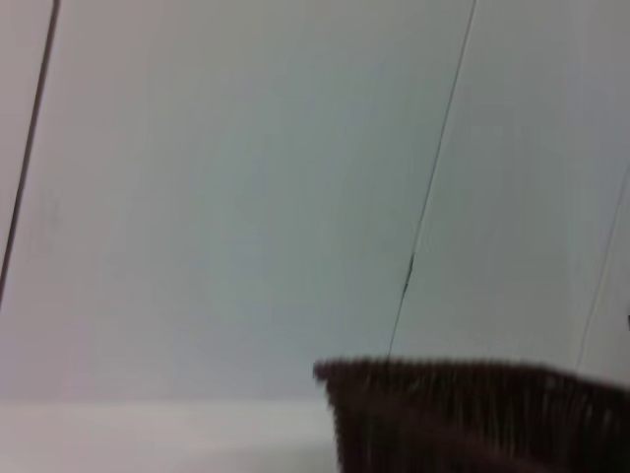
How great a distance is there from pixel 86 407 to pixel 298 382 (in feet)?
0.707

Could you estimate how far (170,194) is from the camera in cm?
52.0

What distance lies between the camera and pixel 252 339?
0.598 metres

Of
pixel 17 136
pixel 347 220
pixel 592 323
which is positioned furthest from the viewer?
pixel 592 323

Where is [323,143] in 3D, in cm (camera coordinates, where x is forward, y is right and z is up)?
(58.0, 1.4, 9.3)

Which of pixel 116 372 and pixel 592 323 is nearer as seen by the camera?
pixel 116 372

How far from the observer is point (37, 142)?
46.1 centimetres

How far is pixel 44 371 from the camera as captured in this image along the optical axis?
1.664ft

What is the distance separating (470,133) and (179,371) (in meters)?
0.396

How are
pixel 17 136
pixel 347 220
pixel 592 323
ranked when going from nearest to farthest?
pixel 17 136 → pixel 347 220 → pixel 592 323

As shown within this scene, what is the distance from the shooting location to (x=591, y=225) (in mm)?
793

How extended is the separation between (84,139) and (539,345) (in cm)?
63.1

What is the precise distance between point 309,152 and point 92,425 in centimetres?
30.9

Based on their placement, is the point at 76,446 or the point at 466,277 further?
the point at 466,277

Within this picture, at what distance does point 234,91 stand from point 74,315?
0.235m

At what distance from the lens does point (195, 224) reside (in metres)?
0.538

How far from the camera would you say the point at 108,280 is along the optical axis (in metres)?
0.514

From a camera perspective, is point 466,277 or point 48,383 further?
point 466,277

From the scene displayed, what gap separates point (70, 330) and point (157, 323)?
0.238 ft

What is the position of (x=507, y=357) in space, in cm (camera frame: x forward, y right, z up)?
(78.7, 25.9, -15.4)

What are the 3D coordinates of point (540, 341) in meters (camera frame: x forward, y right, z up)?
(0.811, 0.311, -0.137)

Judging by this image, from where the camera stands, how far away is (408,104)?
0.615 metres

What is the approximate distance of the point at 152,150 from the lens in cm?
50.3
